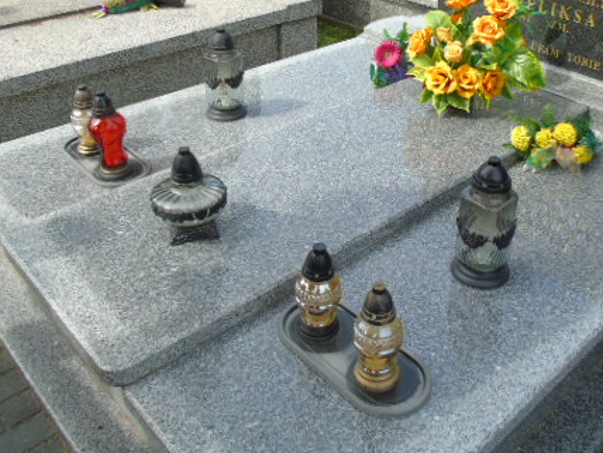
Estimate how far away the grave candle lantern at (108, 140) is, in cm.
204.7
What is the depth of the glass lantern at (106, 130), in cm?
204.7
